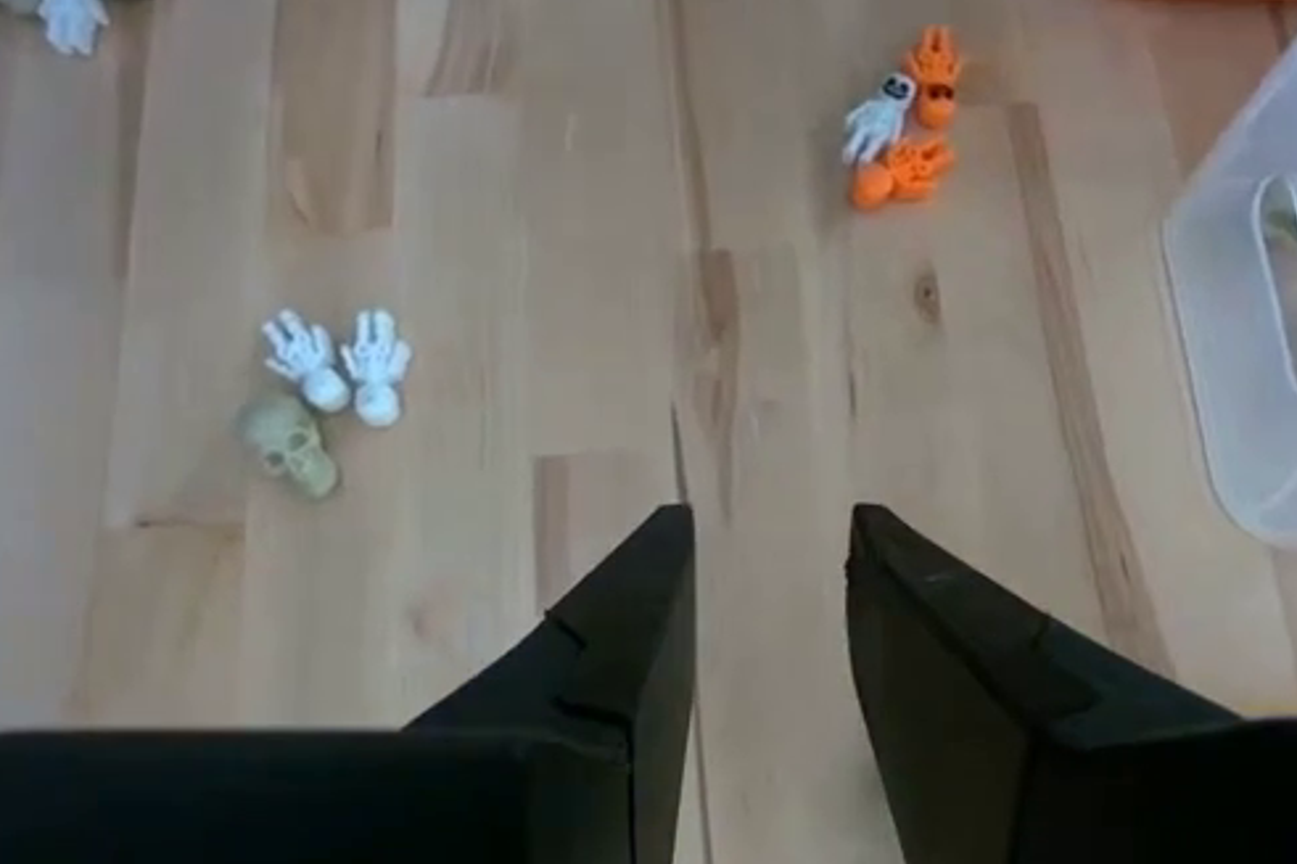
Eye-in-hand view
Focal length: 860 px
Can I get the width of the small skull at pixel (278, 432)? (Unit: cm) 1.8 cm
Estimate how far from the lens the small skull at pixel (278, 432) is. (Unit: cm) 24.8 cm
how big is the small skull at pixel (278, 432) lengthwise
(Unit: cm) 3.5 cm
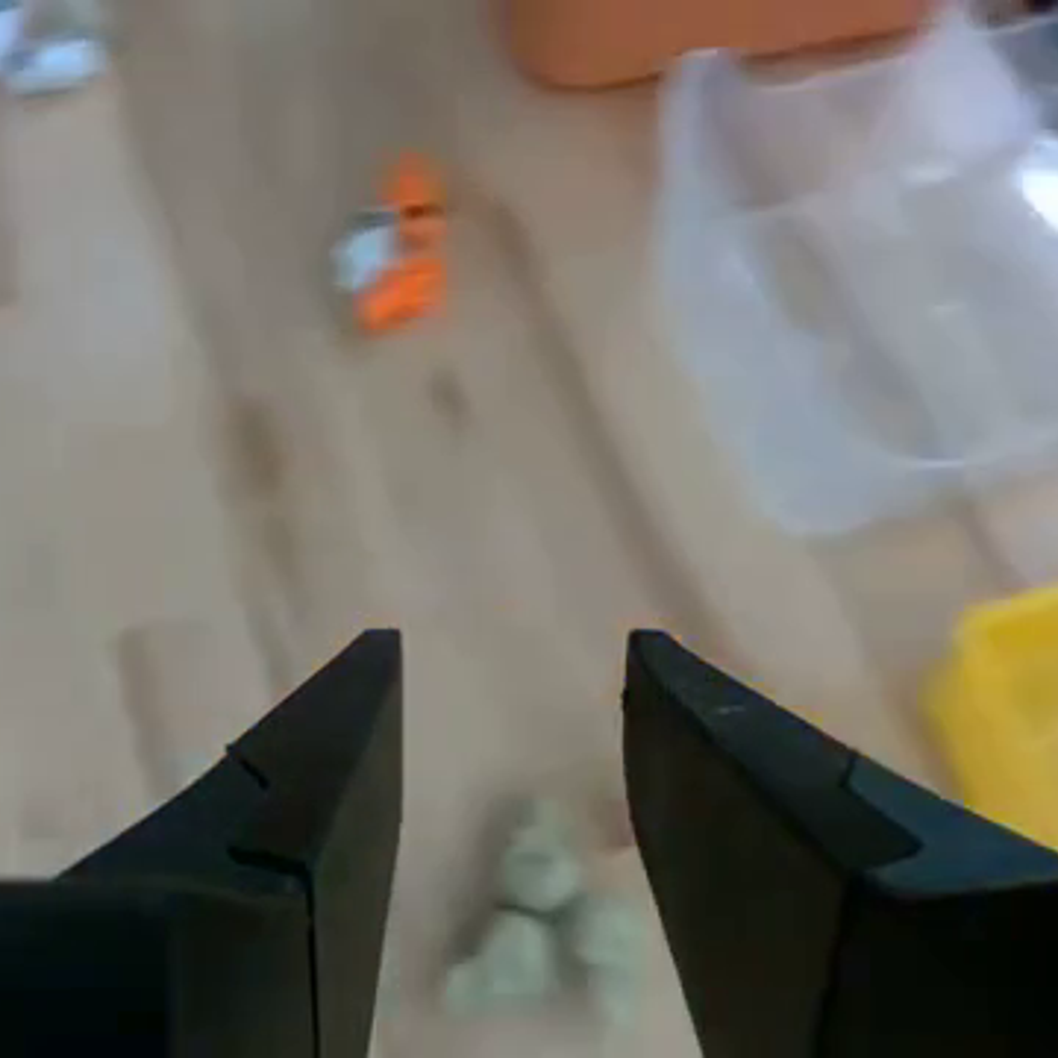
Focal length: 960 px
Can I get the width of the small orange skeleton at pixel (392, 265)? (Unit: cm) 3.3 cm
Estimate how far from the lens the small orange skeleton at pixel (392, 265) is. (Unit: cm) 33.0 cm
